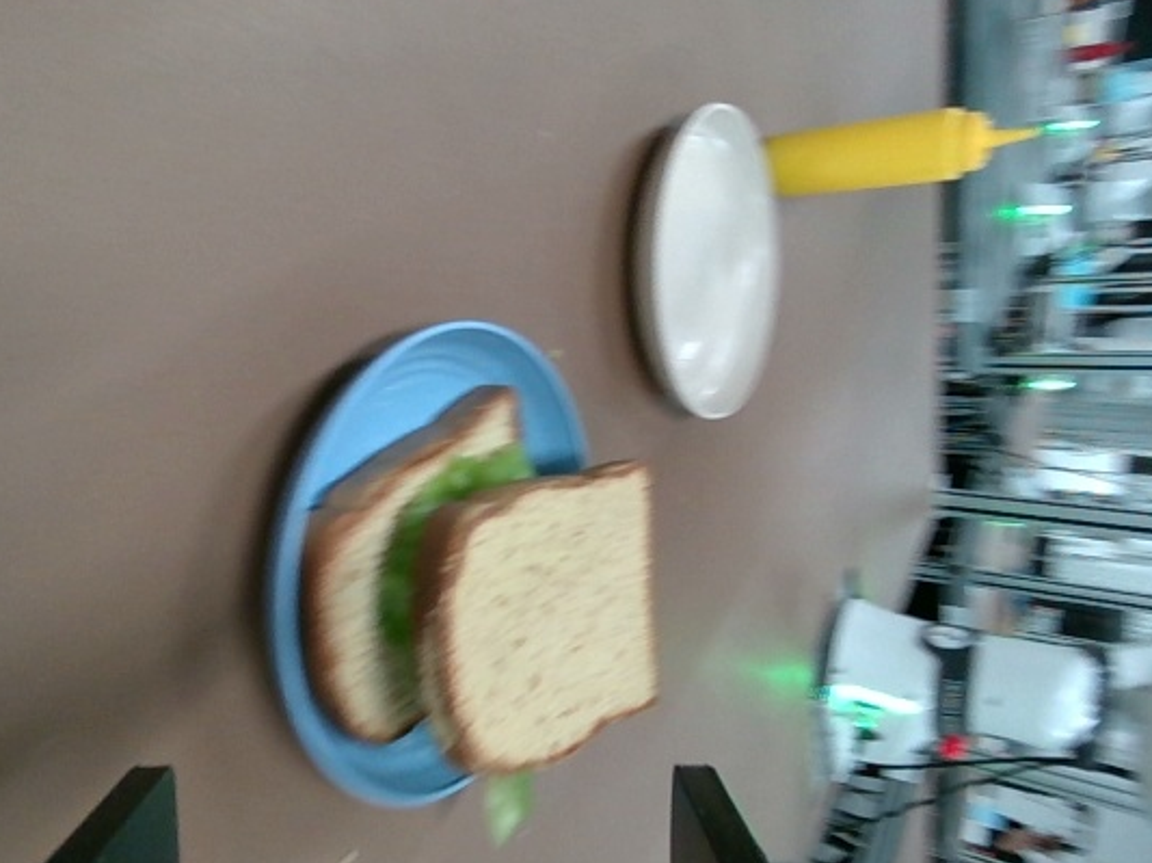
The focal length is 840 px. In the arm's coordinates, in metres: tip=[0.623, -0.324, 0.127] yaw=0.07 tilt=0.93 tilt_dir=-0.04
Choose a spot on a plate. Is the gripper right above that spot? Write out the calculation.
Plate: at (288, 591)
Going straight down, the gripper lands at: (72, 634)
Gap right in the picture ≈ 0.066 m
Gap up in the picture ≈ -0.002 m
Picture right, in the arm's axes = (cos(yaw), sin(yaw)) = (cos(0.07), sin(0.07)) = (0.998, 0.070)
Picture up, in the arm's axes = (-sin(yaw), cos(yaw)) = (-0.070, 0.998)
Move = gap right × picture right + gap up × picture up = 0.066 × (0.998, 0.070) + (-0.002) × (-0.070, 0.998) = (0.066, 0.003) m
Target = tip + move = (0.623, -0.324) + (0.066, 0.003) = (0.689, -0.321) m
Distance to move = √(0.066² + 0.003²) = 0.066 m
Lined up (within 0.02 m)? 0.066 ≥ 0.02, so no
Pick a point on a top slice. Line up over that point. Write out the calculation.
Top slice: at (547, 621)
Going straight down, the gripper lands at: (72, 634)
Gap right in the picture ≈ 0.155 m
Gap up in the picture ≈ -0.030 m
Picture right, in the arm's axes = (cos(yaw), sin(yaw)) = (cos(0.07), sin(0.07)) = (0.998, 0.070)
Picture up, in the arm's axes = (-sin(yaw), cos(yaw)) = (-0.070, 0.998)
Move = gap right × picture right + gap up × picture up = 0.155 × (0.998, 0.070) + (-0.030) × (-0.070, 0.998) = (0.157, -0.019) m
Target = tip + move = (0.623, -0.324) + (0.157, -0.019) = (0.780, -0.343) m
Distance to move = √(0.157² + (-0.019)²) = 0.158 m
Lined up to begin with (within 0.02 m)? 0.158 ≥ 0.02, so no
